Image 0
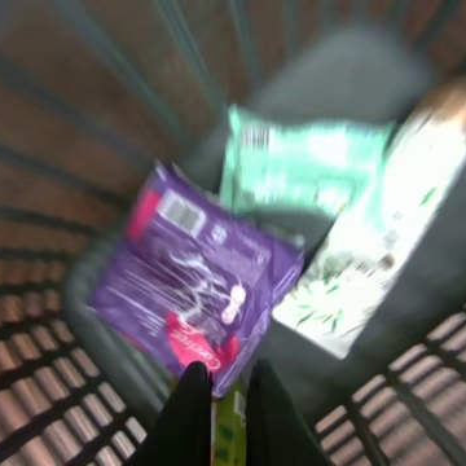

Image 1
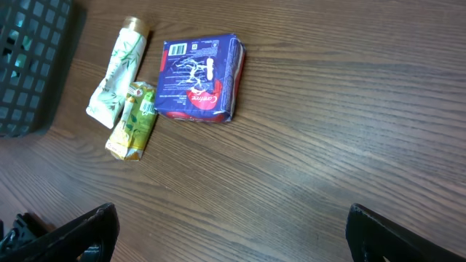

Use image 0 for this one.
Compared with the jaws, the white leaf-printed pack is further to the right in the image.
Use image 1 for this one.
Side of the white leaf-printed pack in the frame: left.
